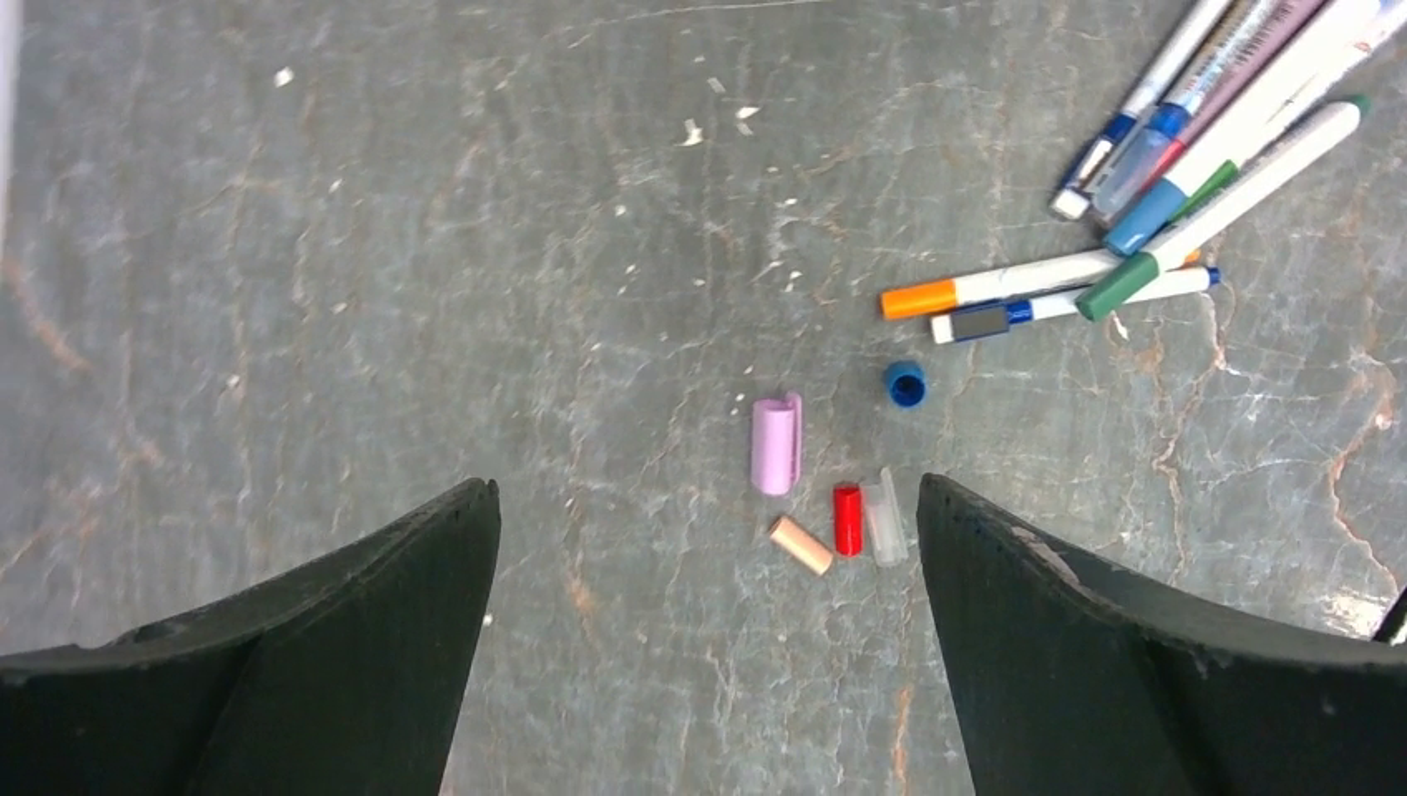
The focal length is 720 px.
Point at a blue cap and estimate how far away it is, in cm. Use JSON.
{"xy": [1165, 198], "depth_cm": 26.9}
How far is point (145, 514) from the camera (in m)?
0.41
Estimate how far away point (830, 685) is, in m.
0.35
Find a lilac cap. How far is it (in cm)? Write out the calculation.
Pixel: (774, 410)
Edge pixels: (777, 400), (777, 495)
Size in pixels = 495 − 400 = 95 px
Physical size ≈ 4.2 cm
Distance from the camera = focal length × physical size ÷ size in pixels = 720 × 4.2 ÷ 95 = 31.8 cm
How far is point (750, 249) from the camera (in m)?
0.32
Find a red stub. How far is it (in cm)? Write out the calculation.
Pixel: (847, 493)
Edge pixels: (847, 485), (847, 556)
Size in pixels = 556 − 485 = 71 px
Physical size ≈ 3.3 cm
Distance from the camera = focal length × physical size ÷ size in pixels = 720 × 3.3 ÷ 71 = 33.5 cm
